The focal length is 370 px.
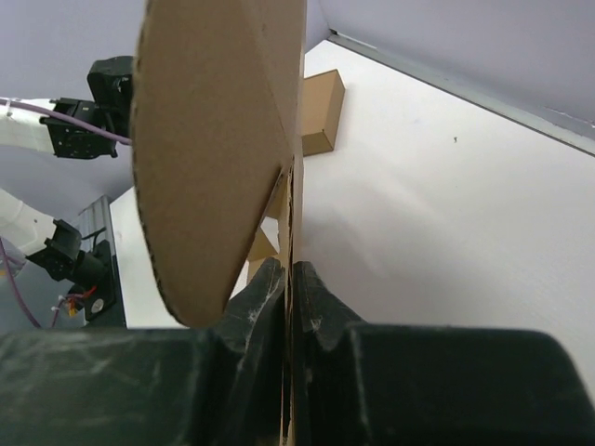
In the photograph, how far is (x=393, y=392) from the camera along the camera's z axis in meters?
0.030

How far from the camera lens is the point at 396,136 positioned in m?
0.625

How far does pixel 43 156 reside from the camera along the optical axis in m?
0.849

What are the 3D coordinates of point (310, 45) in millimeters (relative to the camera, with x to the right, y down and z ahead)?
(43, -471, 976)

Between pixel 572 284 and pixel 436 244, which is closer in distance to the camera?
pixel 572 284

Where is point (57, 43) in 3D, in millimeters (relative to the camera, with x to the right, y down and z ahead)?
(-486, -362, 738)

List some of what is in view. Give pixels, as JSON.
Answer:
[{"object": "thin cardboard panel", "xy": [213, 140]}]

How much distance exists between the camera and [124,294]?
705 millimetres

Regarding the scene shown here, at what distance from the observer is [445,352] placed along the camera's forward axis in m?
0.032

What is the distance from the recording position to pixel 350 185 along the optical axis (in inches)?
23.86

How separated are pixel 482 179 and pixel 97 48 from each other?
2.615 feet

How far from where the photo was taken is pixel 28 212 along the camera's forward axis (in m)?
0.618

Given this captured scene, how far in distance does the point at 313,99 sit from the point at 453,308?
46.2cm

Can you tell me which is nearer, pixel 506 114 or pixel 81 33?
pixel 506 114

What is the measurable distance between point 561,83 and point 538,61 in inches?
1.63

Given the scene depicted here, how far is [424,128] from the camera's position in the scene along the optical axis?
60.7 centimetres

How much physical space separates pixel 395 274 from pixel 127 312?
0.488 metres

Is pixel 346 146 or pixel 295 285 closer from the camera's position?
pixel 295 285
